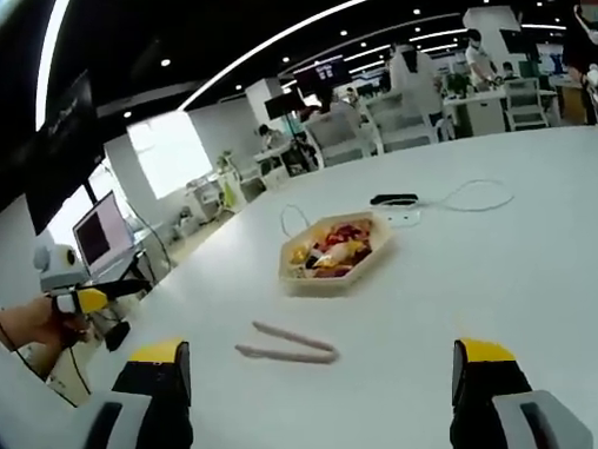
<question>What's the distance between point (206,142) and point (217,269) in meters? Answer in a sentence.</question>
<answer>I get 5.7 metres.</answer>
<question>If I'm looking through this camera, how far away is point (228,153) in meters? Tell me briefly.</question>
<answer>3.9 metres.</answer>
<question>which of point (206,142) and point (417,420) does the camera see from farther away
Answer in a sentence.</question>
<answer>It's point (206,142).</answer>
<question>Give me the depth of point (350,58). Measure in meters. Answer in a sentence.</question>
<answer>I'd say 5.3 metres.</answer>
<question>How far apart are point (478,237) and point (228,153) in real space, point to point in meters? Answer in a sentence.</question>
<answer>The distance is about 4.0 metres.</answer>
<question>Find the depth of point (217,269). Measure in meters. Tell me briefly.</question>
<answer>Approximately 0.6 metres.</answer>
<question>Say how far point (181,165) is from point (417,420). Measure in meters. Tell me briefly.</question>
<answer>roughly 5.8 metres</answer>
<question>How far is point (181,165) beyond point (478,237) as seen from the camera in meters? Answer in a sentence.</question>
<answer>That's about 4.7 metres.</answer>
